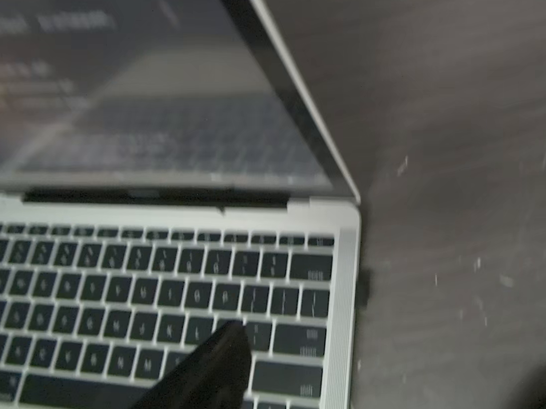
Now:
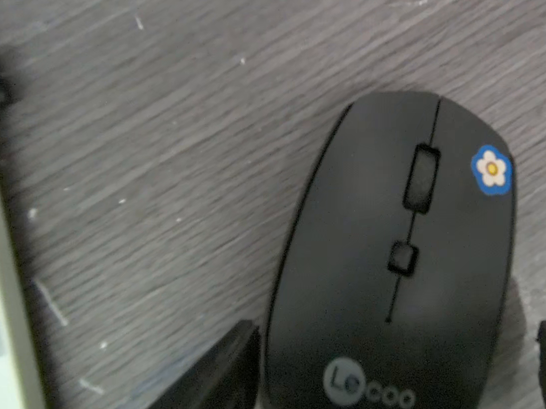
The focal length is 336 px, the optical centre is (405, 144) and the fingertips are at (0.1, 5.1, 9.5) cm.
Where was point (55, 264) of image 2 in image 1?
[362, 401]
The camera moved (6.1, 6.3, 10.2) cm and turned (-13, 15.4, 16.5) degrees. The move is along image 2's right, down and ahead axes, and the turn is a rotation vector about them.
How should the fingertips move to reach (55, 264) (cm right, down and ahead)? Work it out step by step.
Match in image 1: (362, 401)
Lens distortion: small
Corrected for the turn = (362, 401) rotated by (13, -15.4, -16.5) degrees = (338, 318)
Parallax in x = 338 - 55 = 283 px
Pixels from centre = 338 - 405 = -67 px
Depth = (focal length * move right - pixels from centre * move ahead) / parallax = (336 * 6.1 - (-67) * 10.2) / 283 = (2049.6 - (-683.4)) / 283 = 2733 / 283 = 9.7 cm
Right of the camera ≈ -10.2 cm
Down from the camera ≈ 3.2 cm
From the fingertips = (right, down, depth) - fingertips = (-10.2, 3.2, 9.7) - (0.1, 5.1, 9.5) = (-10.3, -1.9, 0.2) cm
Would the fingertips close on that exact spot? no
